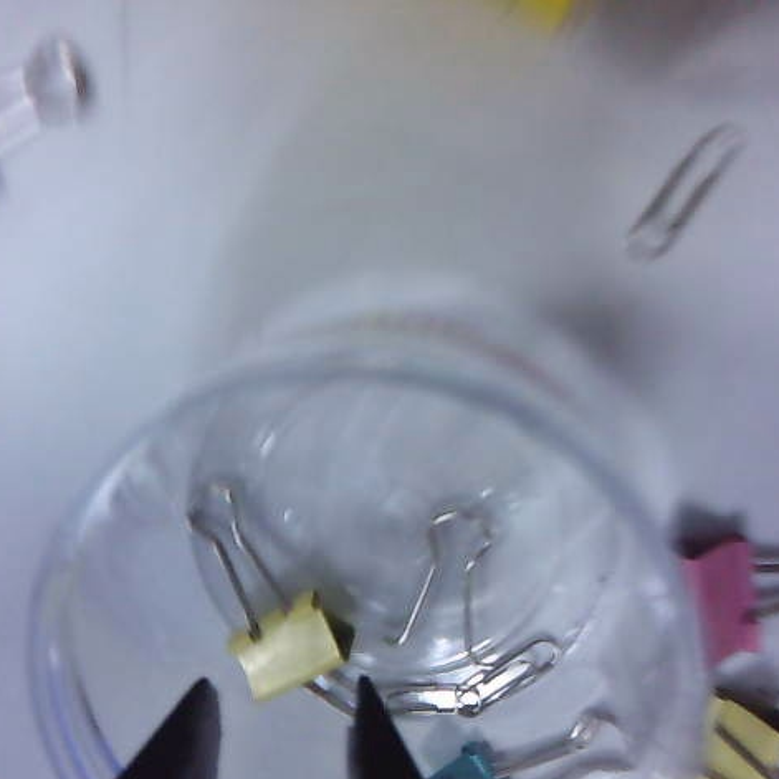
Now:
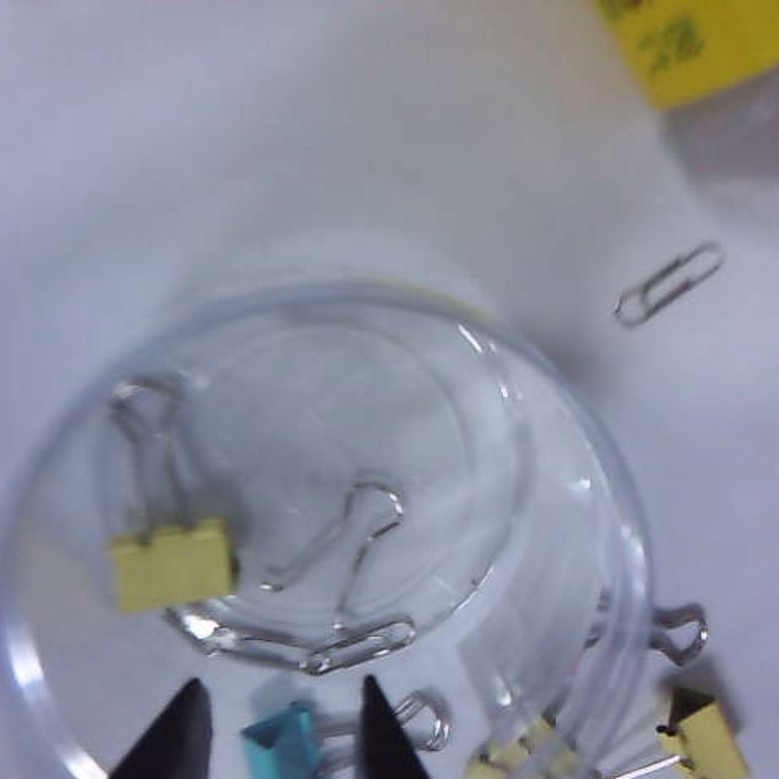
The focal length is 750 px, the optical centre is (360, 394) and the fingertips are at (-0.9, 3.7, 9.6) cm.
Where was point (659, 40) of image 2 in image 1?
out of view
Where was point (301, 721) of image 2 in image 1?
[477, 764]
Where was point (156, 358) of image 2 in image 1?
[202, 461]
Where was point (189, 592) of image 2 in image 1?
[311, 668]
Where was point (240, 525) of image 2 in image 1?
[341, 590]
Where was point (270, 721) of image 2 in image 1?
[446, 770]
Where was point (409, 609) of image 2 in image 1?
[545, 625]
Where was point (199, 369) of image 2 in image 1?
[247, 458]
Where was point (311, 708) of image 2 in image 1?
[483, 750]
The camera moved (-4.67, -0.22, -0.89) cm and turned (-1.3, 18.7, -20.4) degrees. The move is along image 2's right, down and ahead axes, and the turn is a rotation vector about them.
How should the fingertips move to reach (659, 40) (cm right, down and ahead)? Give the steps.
In image 1: out of view, so can't triangulate
Estimated depth ~ 13.5 cm
Right of the camera = (x - centre x) * depth / focal length = (659 - 360) * 13.5 / 750 = 5.4 cm
Down from the camera = (y - centre y) * depth / focal length = (40 - 394) * 13.5 / 750 = -6.4 cm
From the fingertips = (right, down, depth) - fingertips = (5.4, -6.4, 13.5) - (-0.9, 3.7, 9.6) = (6.3, -10.1, 3.9) cm
Would closing now pinch that exact spot? no
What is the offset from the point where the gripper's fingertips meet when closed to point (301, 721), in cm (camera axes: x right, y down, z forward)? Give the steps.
In image 1: (477, 764)
Lens distortion: small
With the camera's turn undone = (477, 764) rotated by (1.3, -18.7, 20.4) degrees = (98, 728)
Parallax in x = 98 - 301 = -203 px
Pixels from centre = 98 - 360 = -262 px
Depth = (focal length * move right - pixels from centre * move ahead) / parallax = (750 * (-4.67) - (-262) * (-0.89)) / (-203) = (-3502.5 - 233.18) / (-203) = -3735.68 / (-203) = 18.4 cm
Right of the camera = (x - centre x) * depth / focal length = (301 - 360) * 18.4 / 750 = -1.4 cm
Down from the camera = (y - centre y) * depth / focal length = (721 - 394) * 18.4 / 750 = 8.0 cm
From the fingertips = (right, down, depth) - fingertips = (-1.4, 8.0, 18.4) - (-0.9, 3.7, 9.6) = (-0.5, 4.3, 8.8) cm
Would closing now pinch that exact spot? no
